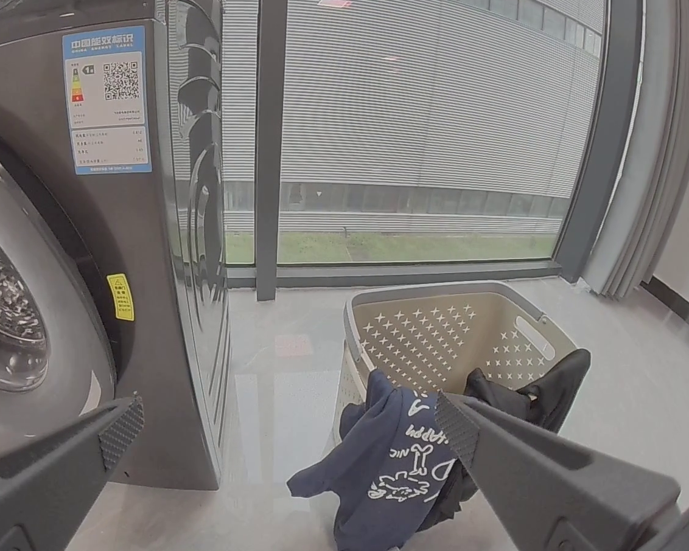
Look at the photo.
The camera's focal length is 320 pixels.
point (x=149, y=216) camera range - 22.1 cm.
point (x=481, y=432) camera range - 8.6 cm.
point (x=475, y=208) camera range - 129.0 cm.
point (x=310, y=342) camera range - 93.2 cm.
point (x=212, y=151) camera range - 41.9 cm.
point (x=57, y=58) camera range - 13.5 cm.
